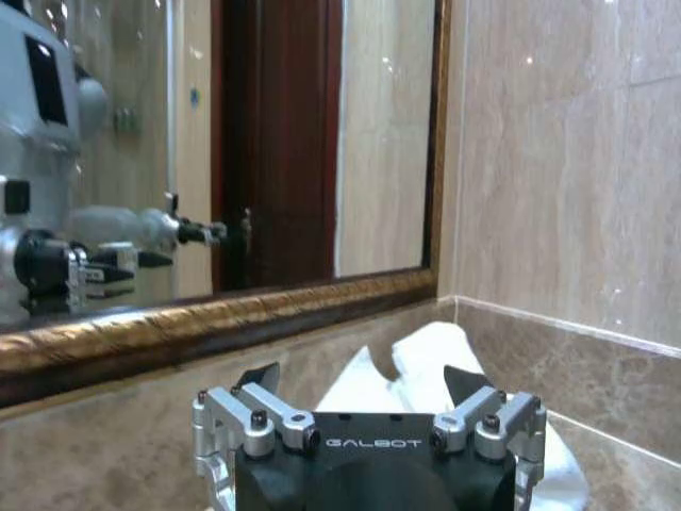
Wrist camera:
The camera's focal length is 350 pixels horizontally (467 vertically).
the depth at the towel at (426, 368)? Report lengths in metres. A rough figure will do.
0.48
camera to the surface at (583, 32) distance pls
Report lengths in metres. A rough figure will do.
0.56
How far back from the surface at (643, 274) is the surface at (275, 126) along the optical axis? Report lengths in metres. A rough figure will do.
0.58
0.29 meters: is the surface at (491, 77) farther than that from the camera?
Yes.
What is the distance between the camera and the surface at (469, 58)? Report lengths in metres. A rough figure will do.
0.68
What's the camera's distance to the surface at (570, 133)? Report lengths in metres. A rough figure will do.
0.57
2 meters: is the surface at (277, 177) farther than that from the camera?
No.
